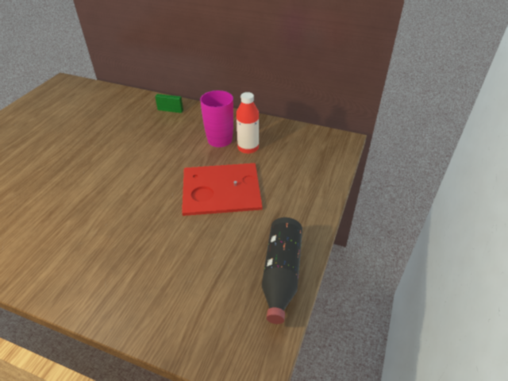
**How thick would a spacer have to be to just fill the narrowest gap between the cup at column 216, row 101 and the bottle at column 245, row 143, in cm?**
1.6 cm

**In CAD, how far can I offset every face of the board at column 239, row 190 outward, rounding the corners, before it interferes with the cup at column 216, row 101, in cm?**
8.5 cm

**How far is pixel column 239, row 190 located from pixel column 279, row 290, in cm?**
31.0 cm

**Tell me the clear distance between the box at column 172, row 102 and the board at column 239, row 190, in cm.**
26.6 cm

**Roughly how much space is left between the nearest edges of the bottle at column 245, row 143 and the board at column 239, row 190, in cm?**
5.2 cm

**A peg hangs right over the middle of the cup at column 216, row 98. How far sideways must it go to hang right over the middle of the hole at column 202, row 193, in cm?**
22.4 cm

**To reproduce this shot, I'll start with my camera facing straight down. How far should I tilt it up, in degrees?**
47 deg

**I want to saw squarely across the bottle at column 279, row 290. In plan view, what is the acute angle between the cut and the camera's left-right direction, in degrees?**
9 deg

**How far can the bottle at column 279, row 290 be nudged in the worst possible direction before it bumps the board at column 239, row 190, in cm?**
8.1 cm

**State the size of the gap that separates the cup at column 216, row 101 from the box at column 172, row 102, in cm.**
14.3 cm

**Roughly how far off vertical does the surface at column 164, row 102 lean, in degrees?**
0 deg

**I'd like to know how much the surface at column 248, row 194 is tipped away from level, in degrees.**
0 deg

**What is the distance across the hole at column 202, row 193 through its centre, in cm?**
5.2 cm

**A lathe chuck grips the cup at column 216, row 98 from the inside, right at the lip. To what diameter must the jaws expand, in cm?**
7.8 cm

